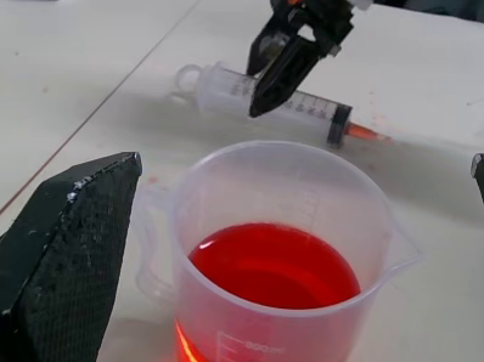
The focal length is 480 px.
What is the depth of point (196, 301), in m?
0.171
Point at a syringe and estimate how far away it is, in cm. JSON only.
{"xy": [221, 90], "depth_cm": 37.7}
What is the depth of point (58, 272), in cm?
6.5
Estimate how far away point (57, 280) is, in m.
0.064
